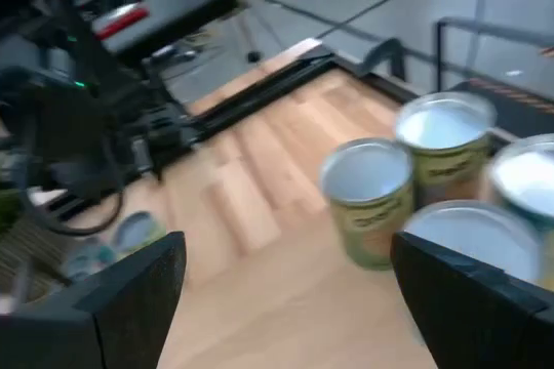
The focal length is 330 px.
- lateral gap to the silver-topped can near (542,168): 16.2 centimeters right
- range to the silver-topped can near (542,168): 20.2 centimeters
